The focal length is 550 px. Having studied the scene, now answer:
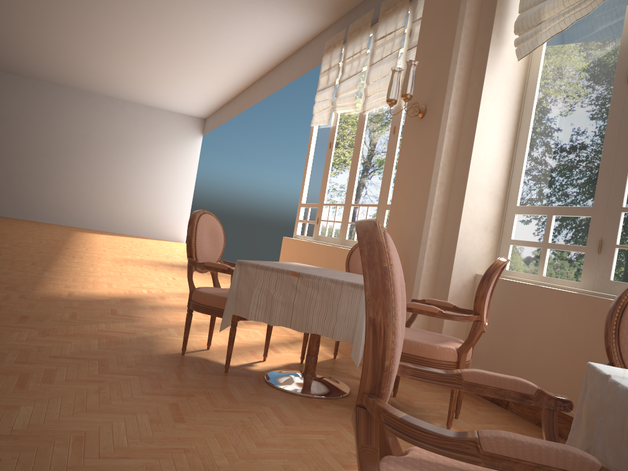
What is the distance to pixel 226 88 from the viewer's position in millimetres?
13112

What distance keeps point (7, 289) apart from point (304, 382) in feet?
10.0

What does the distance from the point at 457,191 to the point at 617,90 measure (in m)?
1.16

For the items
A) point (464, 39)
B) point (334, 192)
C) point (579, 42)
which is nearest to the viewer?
point (579, 42)

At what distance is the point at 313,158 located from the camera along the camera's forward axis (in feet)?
25.5

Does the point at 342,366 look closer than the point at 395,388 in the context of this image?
No

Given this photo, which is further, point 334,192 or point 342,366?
point 334,192

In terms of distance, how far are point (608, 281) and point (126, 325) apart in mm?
3207

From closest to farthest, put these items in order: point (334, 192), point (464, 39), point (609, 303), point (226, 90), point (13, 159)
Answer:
1. point (609, 303)
2. point (464, 39)
3. point (334, 192)
4. point (226, 90)
5. point (13, 159)

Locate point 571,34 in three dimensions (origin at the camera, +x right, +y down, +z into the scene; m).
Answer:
(1.69, -1.32, 3.64)

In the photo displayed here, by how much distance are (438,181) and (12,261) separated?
523cm

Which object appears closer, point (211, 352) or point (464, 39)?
point (211, 352)

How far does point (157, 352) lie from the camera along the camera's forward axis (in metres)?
3.45

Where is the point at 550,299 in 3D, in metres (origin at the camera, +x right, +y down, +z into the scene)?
(1.40, 0.38, 3.25)

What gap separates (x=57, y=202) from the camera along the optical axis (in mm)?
16128

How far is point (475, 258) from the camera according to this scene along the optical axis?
390 cm

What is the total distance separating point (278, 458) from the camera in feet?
6.99

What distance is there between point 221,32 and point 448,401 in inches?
304

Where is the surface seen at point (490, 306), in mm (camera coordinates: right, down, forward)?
(1193, 476, 3712)

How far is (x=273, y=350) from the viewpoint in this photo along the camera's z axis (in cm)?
405

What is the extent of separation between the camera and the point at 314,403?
2916 mm

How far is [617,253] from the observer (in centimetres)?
307

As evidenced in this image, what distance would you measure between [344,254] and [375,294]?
16.4 ft
